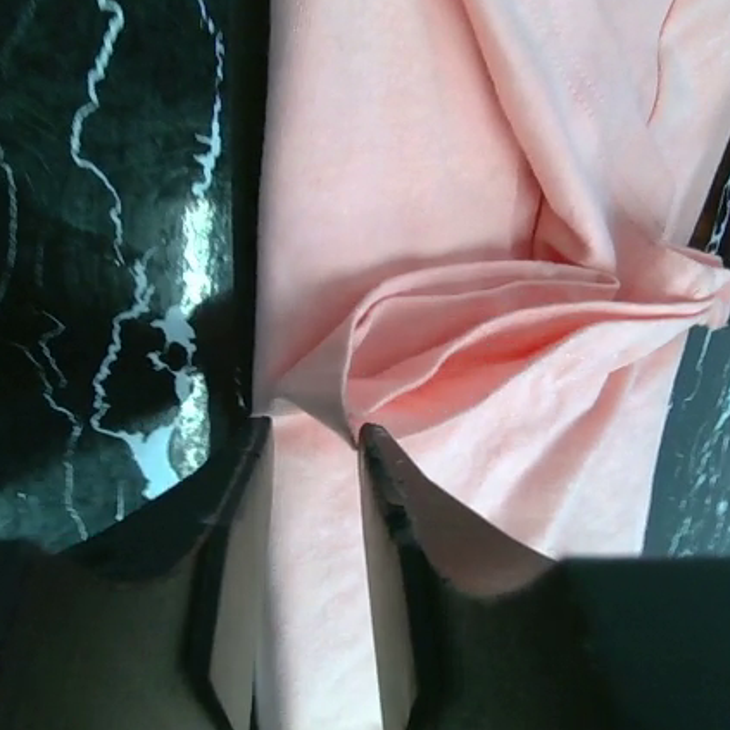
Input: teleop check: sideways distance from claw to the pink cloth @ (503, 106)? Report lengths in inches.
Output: right: 2 in
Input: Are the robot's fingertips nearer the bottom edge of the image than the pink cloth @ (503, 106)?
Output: yes
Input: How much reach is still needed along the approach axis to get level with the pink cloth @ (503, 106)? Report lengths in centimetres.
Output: 9 cm
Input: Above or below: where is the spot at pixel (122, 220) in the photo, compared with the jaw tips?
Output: above
